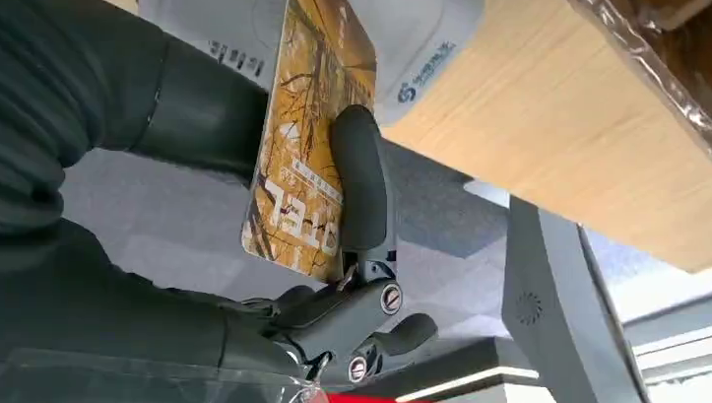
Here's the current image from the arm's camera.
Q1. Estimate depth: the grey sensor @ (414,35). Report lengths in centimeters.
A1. 19.6 centimeters

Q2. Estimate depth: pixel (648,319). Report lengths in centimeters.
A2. 296.0 centimeters

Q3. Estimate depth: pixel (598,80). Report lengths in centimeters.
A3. 24.8 centimeters

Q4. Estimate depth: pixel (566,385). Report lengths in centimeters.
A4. 104.3 centimeters

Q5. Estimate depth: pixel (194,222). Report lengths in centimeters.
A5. 180.4 centimeters

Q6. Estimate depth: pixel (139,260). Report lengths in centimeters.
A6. 205.1 centimeters

